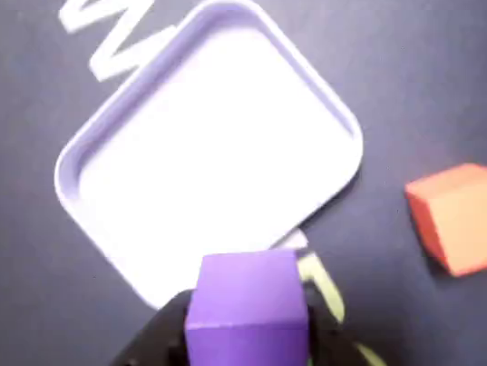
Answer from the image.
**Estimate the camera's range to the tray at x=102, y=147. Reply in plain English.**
The depth of the tray at x=102, y=147 is 5.6 in.

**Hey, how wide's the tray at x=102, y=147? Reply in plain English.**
The tray at x=102, y=147 is approximately 4.5 in in width.

